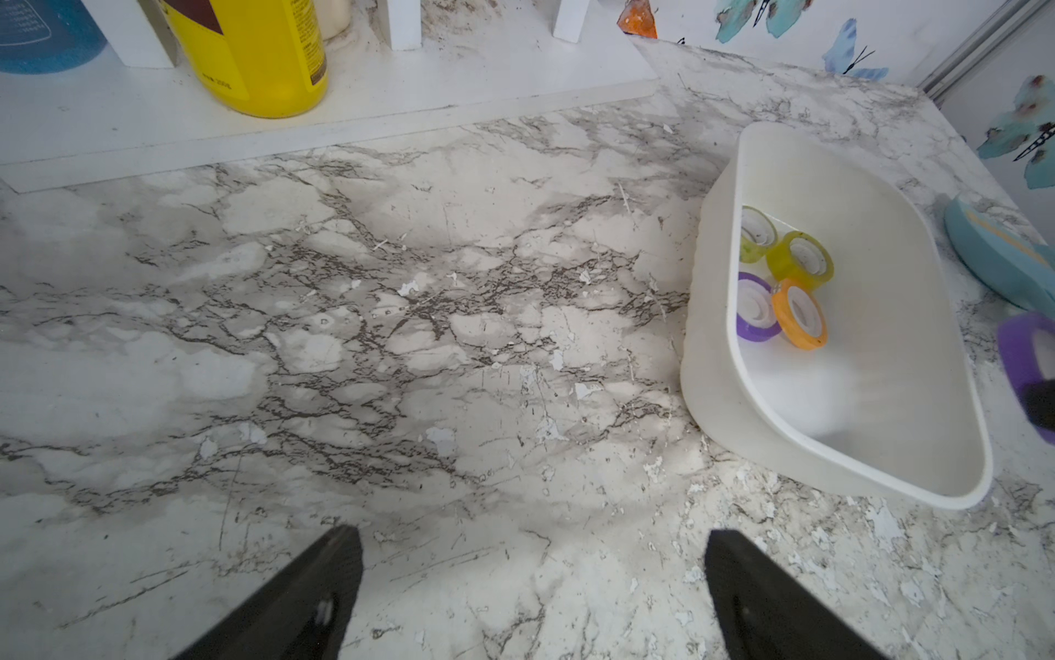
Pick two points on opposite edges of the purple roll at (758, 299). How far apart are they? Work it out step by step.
Actual size ≈ 4.9 cm
Endpoints: (758, 277), (758, 341)
Apparent size = 341 − 277 = 64 px
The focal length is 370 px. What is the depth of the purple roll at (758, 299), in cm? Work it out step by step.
Depth = focal length × actual size ÷ apparent size = 370 × 4.9 ÷ 64 = 28.3 cm
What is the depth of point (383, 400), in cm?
19.5
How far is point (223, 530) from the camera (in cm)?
15.9
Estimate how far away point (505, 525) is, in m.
0.186
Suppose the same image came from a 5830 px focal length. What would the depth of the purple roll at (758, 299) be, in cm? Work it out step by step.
Depth = focal length × actual size ÷ apparent size = 5830 × 4.9 ÷ 64 = 446.4 cm
